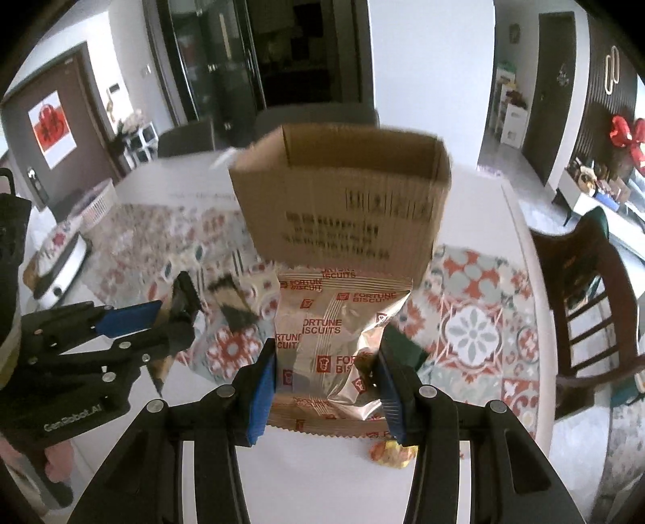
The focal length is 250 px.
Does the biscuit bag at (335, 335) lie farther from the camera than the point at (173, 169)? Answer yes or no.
no
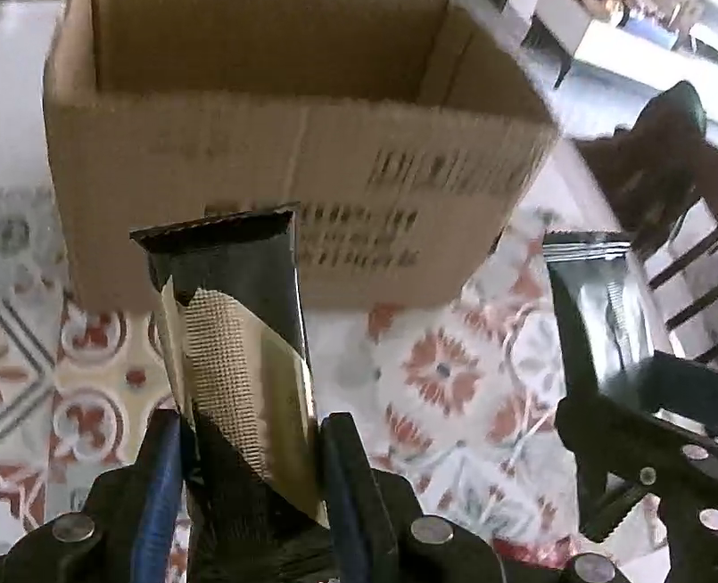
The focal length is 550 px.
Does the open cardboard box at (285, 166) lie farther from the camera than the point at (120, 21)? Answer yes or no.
no
